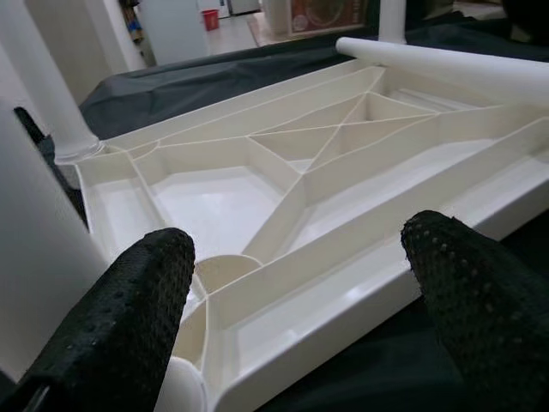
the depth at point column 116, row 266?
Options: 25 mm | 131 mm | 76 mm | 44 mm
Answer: 76 mm
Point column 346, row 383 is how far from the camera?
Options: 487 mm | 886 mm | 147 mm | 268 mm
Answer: 147 mm
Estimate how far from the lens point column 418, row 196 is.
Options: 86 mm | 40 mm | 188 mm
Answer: 188 mm
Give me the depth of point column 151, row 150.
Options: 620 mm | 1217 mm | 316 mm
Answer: 316 mm
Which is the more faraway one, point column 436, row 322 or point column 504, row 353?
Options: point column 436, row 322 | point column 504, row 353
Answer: point column 436, row 322
